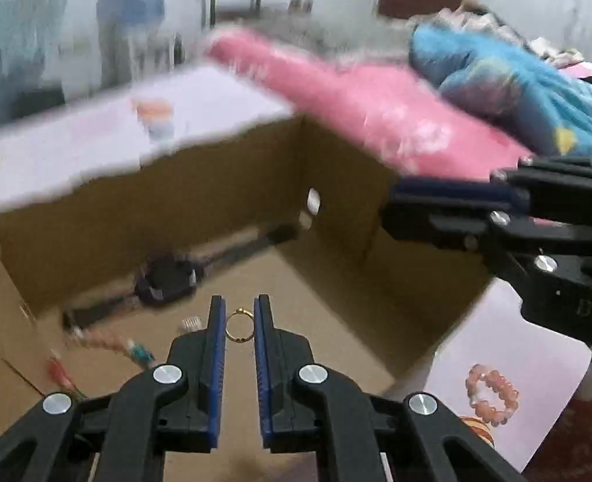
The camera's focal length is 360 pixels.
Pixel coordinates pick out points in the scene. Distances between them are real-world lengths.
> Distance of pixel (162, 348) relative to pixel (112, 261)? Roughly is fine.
8 centimeters or so.
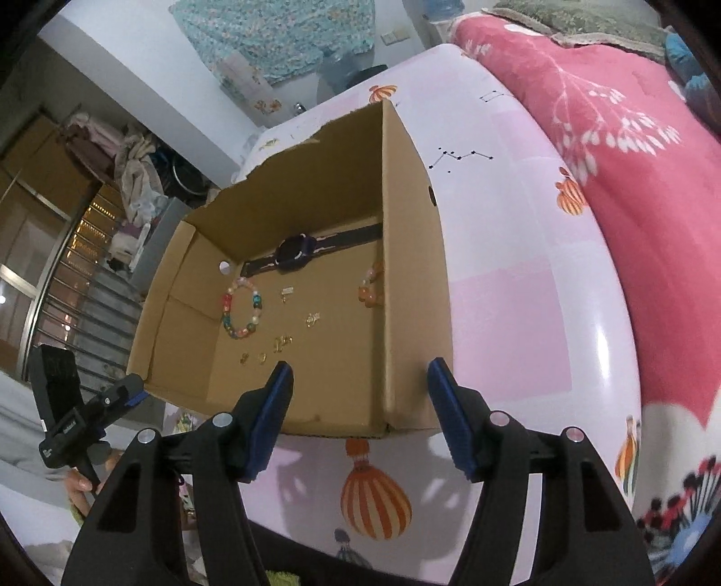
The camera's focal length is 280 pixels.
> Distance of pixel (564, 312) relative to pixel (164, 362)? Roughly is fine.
37 centimeters or so.
